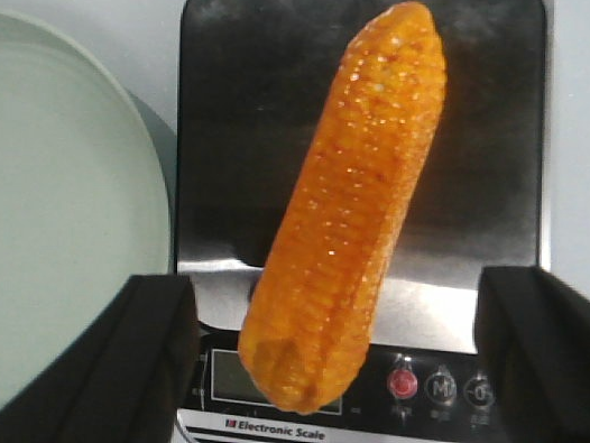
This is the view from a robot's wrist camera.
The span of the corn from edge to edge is 3.6 cm.
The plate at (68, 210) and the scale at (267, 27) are 13.3 cm apart.
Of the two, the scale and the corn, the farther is the scale.
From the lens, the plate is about 26.2 cm away.
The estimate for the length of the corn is 13.4 cm.
